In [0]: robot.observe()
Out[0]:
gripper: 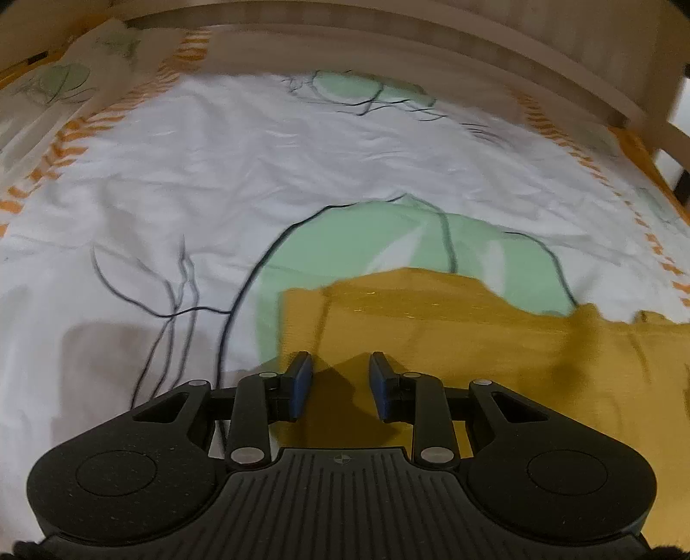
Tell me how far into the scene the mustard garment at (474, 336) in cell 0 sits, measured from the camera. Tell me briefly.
16.1 cm.
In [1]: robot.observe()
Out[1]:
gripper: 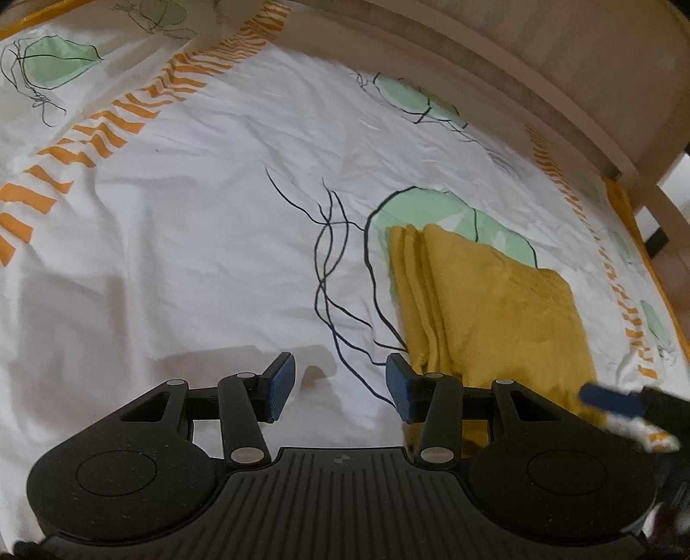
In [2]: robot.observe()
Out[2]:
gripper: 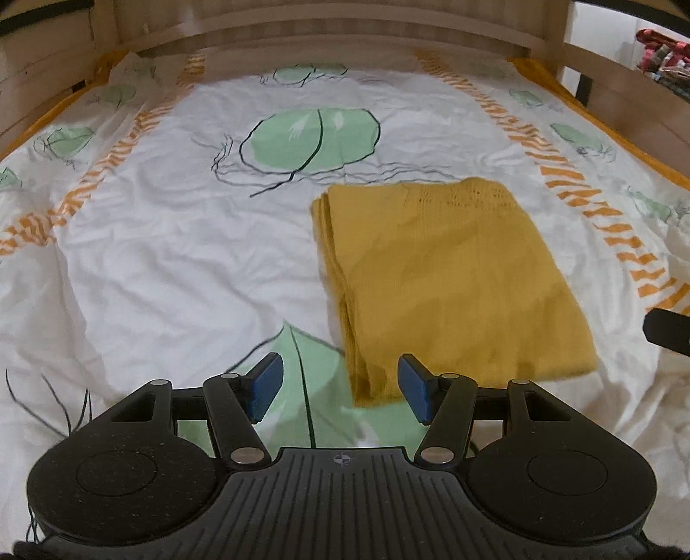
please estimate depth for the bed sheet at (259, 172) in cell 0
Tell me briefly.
Around 24.6 cm.
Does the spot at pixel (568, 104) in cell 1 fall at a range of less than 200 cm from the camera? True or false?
True.
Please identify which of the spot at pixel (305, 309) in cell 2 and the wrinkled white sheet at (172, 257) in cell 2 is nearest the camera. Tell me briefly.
The spot at pixel (305, 309) in cell 2.
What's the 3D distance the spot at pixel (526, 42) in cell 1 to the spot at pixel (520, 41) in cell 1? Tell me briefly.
They're about 2.2 cm apart.
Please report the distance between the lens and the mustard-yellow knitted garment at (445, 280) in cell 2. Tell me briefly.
Around 22.8 cm.
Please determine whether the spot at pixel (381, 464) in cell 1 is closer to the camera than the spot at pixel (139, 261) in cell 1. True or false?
True.
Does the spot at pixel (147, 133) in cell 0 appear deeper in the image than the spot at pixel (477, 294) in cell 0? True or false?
True.
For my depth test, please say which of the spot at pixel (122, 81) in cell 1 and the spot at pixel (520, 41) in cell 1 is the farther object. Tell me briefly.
Probably the spot at pixel (520, 41) in cell 1.
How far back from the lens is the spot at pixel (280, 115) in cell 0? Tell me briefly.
About 34.8 cm.
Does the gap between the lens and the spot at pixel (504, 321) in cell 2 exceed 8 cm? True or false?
True.
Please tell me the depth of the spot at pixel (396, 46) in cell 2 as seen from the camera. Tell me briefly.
Depth: 92.1 cm.
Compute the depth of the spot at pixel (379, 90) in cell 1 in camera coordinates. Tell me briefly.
Its depth is about 56.4 cm.
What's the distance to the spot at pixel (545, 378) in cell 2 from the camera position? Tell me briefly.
Roughly 18.4 cm from the viewpoint.
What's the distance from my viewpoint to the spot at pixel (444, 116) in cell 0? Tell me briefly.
Estimated at 40.0 cm.
